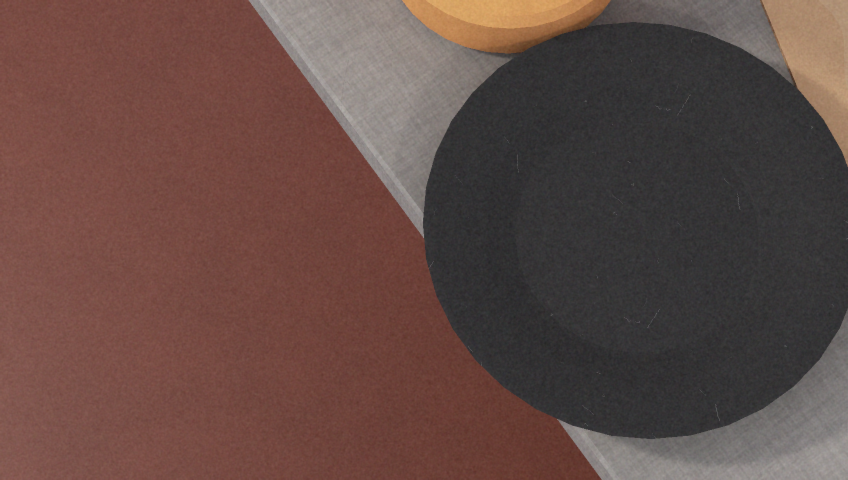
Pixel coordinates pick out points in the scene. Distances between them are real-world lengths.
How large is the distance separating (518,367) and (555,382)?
0.017 metres

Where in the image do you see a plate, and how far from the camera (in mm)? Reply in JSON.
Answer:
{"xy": [640, 230], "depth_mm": 727}

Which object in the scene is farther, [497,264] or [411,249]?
[411,249]

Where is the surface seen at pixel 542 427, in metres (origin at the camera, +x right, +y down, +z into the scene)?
(0.111, 0.175, 1.539)

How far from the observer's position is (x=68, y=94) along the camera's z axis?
1643 millimetres

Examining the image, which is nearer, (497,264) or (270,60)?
(497,264)

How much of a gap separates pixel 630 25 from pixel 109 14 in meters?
1.026

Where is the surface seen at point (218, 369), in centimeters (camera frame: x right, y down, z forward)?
(-19.4, 12.2, 155.8)

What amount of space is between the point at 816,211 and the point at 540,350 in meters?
0.136

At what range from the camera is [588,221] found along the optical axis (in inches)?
28.69

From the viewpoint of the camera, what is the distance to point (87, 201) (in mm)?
1609

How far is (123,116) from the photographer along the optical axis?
1.635 metres

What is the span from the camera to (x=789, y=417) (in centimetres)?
70.6

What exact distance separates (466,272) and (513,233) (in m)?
0.032

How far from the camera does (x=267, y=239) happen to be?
159.6 centimetres

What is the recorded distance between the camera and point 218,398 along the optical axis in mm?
1550

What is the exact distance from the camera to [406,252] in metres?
1.591
